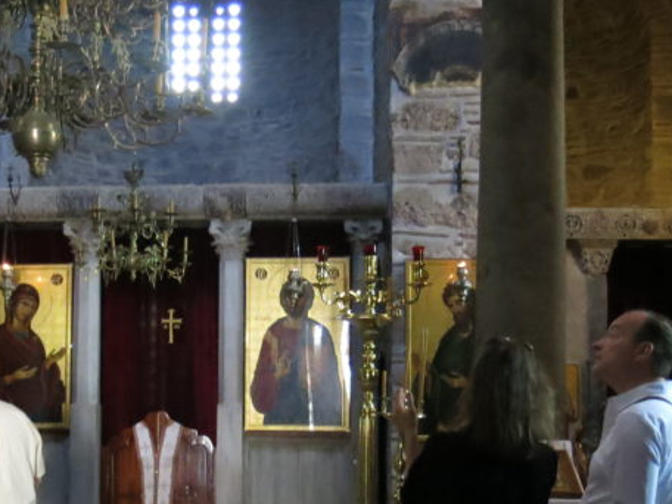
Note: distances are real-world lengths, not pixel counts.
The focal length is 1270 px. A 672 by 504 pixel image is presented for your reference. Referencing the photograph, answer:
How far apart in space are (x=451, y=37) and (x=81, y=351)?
4193 mm

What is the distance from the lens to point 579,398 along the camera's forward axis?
35.6 feet

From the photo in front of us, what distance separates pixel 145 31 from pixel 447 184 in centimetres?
730

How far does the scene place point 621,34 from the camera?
1571 cm

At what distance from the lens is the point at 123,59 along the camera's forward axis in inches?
313

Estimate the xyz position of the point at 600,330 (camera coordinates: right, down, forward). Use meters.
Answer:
(2.23, 0.67, 10.84)

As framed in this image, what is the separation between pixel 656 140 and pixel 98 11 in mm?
8770

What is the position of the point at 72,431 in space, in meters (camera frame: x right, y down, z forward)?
(-2.31, 1.57, 10.97)

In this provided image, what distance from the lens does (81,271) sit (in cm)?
1117

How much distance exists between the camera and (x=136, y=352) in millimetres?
11352

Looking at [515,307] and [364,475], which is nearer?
[515,307]

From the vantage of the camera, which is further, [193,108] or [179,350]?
[179,350]

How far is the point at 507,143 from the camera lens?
646 centimetres

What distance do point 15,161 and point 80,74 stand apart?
25.7ft

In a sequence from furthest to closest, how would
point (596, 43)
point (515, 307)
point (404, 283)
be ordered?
point (596, 43) → point (404, 283) → point (515, 307)

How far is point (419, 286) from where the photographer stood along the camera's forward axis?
7.45 meters

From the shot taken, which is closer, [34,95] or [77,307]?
[34,95]

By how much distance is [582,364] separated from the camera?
423 inches

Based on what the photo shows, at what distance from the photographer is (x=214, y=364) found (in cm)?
1130

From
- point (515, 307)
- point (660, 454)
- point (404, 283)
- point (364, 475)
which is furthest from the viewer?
point (404, 283)

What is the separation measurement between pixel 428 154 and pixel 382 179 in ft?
4.42

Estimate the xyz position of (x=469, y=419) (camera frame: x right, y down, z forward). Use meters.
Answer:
(0.35, 0.45, 3.38)

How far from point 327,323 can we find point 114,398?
6.69 feet
